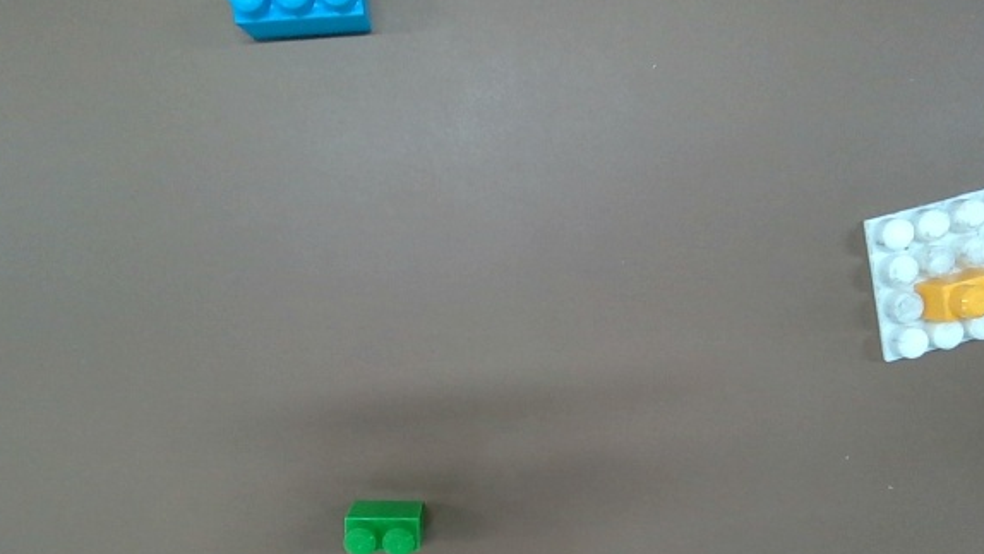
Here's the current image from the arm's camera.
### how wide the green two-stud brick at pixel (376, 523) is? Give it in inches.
~2.5 inches

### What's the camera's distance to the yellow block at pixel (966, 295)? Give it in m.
~0.543 meters

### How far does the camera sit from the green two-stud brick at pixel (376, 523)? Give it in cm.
~55.7 centimeters

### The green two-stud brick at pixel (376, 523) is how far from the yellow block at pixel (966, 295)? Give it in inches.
~20.6 inches

